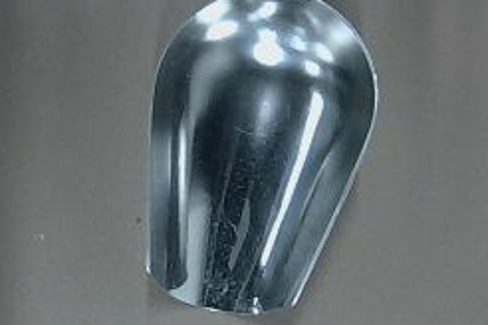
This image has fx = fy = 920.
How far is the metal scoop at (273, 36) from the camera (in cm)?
40.0
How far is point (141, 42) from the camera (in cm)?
43.7
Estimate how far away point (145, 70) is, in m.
0.436
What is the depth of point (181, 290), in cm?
42.3
